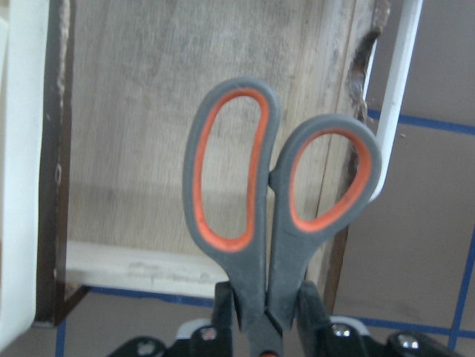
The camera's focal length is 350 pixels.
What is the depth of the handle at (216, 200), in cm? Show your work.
Actual size ≈ 3.4 cm
Edge pixels: (183, 198), (266, 205)
Size in the image = √((266 - 183)² + (205 - 198)²) = 83 px
Distance = focal length × actual size / size in the image = 350 × 3.4 / 83 = 14.3 cm
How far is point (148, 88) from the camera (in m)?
0.26
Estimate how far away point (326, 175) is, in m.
0.23
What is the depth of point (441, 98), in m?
0.39
